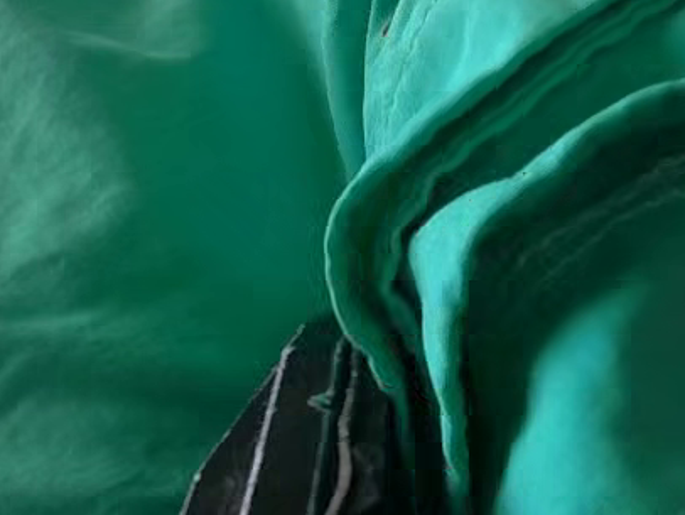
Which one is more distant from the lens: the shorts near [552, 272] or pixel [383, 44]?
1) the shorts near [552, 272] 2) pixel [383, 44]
2
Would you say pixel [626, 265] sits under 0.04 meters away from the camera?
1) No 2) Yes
1
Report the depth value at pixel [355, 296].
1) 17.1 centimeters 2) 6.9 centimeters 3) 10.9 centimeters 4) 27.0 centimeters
2
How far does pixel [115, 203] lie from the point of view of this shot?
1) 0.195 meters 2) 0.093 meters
2
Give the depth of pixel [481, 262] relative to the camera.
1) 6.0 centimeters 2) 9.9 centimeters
1
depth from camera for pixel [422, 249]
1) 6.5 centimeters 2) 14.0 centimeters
1
